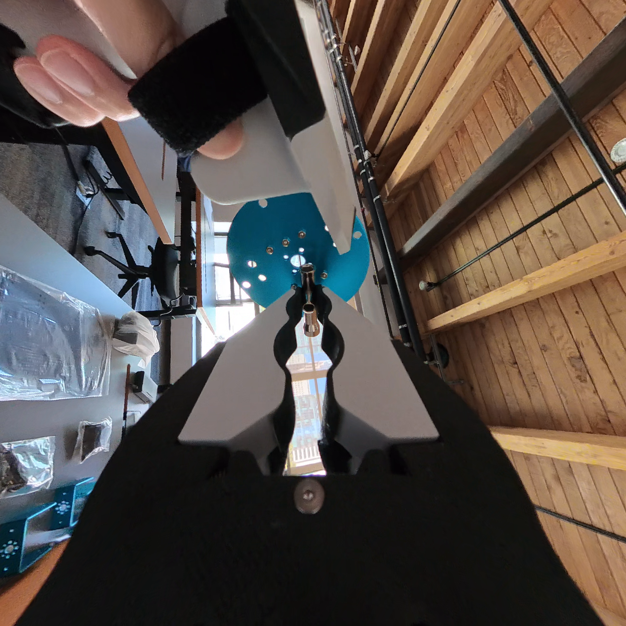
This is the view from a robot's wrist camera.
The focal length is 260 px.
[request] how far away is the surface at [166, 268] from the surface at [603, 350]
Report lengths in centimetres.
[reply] 321.2 centimetres
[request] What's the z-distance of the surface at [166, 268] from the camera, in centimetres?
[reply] 195.2 centimetres
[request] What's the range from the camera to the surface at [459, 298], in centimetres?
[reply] 309.1 centimetres
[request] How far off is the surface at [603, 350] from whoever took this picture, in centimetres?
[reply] 187.0 centimetres
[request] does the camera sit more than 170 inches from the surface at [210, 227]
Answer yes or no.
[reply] no
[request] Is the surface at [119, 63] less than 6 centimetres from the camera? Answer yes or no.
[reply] no
